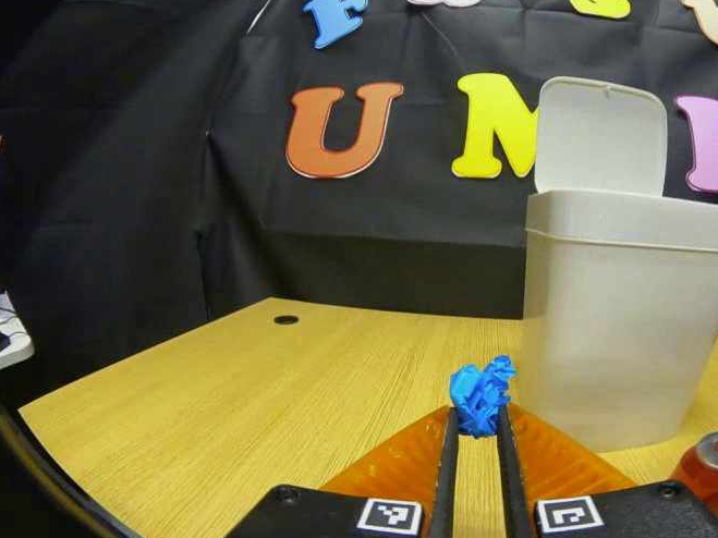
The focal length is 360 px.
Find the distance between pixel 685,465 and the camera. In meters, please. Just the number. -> 0.102
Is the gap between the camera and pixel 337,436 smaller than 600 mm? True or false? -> true
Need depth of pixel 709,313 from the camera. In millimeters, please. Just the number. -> 173
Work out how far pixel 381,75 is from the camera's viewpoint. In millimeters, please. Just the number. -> 755
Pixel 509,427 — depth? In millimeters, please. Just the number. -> 115
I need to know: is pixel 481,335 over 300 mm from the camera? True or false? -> true
